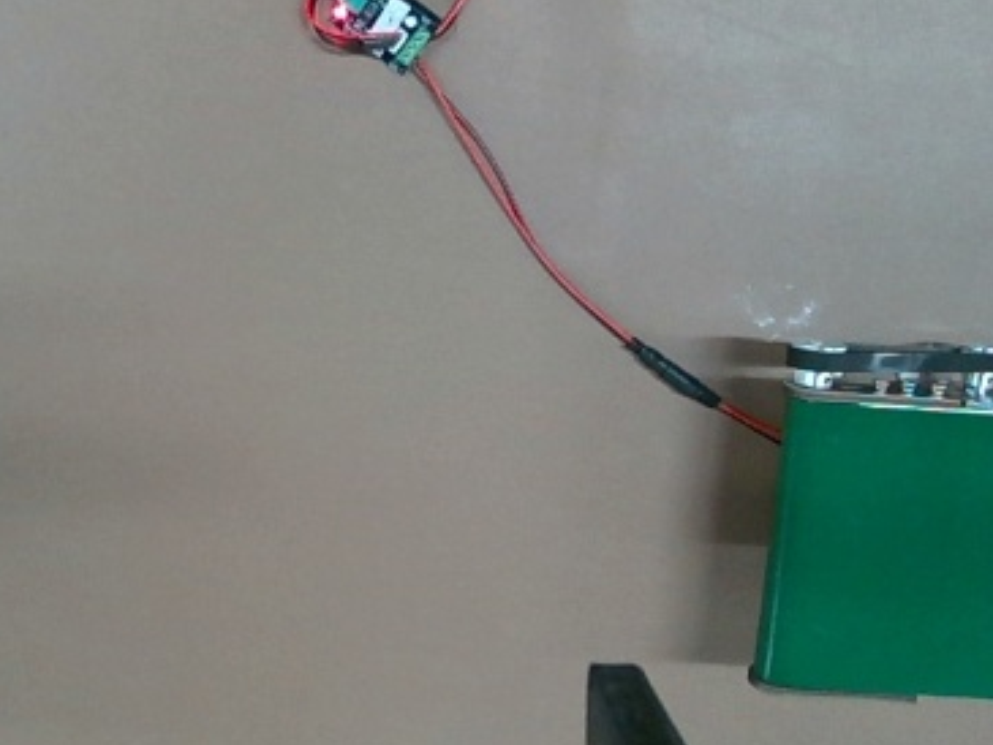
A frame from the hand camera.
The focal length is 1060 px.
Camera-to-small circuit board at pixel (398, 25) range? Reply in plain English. Close to 54.3 cm.
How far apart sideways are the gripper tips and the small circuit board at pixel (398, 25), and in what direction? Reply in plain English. My estimate is 3.5 cm right.
